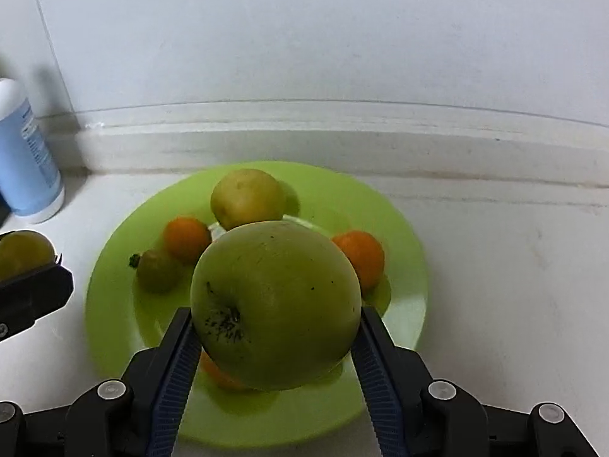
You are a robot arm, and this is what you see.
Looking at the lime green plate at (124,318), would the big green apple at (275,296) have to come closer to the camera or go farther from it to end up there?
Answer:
Farther
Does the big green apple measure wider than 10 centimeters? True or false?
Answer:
False
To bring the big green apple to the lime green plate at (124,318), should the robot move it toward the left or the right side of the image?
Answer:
Left
